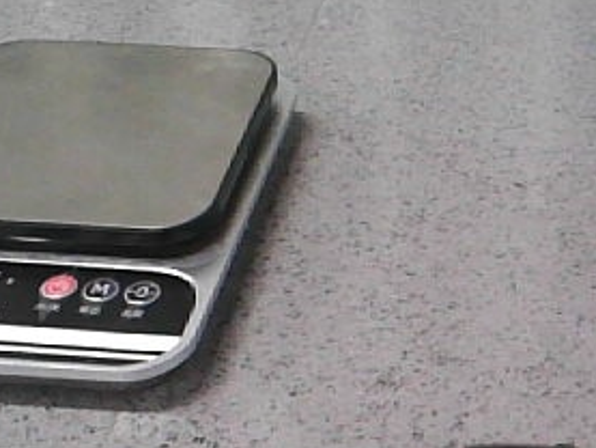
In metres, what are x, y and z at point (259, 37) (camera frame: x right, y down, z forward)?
(-0.021, -0.103, 0.593)

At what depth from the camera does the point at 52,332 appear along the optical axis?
36.1 centimetres

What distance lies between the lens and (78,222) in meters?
0.386

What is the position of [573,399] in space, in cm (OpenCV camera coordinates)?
(9.2, 5.9, 34.5)

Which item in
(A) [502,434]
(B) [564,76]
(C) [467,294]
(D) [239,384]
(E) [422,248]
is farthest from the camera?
(B) [564,76]

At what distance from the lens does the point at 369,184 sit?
462mm

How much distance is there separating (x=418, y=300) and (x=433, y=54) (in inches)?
8.24

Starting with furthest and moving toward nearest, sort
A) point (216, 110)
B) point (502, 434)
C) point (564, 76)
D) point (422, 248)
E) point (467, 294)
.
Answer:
point (564, 76) → point (216, 110) → point (422, 248) → point (467, 294) → point (502, 434)

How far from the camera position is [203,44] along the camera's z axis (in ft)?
1.930

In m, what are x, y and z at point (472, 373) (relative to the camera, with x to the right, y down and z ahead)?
(0.060, 0.051, 0.359)

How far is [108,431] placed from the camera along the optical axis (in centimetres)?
35.1

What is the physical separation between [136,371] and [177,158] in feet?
0.345

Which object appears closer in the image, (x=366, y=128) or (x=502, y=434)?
(x=502, y=434)

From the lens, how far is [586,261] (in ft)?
1.332

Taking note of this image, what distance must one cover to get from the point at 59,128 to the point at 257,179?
0.082m

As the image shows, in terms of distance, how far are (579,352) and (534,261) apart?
0.055m

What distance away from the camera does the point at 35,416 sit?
35.9 cm

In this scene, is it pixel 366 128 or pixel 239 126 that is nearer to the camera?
pixel 239 126

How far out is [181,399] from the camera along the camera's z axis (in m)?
0.360

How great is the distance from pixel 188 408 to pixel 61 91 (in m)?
0.173

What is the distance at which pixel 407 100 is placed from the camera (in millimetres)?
522

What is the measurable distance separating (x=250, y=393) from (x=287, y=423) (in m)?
0.019

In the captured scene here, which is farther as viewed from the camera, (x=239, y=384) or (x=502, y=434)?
(x=239, y=384)
